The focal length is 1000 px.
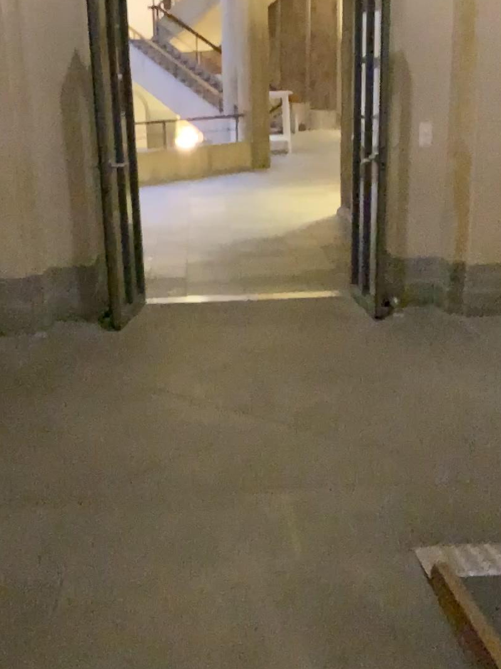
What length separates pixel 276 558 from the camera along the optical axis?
3.35 meters

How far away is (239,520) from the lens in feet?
12.0

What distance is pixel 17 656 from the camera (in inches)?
110

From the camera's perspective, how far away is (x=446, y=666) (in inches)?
106

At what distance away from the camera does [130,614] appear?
3.01 meters

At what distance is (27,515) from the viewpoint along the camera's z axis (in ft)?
12.2

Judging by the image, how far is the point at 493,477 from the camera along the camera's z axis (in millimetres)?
3925

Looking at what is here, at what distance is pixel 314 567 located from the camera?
3.28 m

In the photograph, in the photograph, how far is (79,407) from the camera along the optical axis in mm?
4885
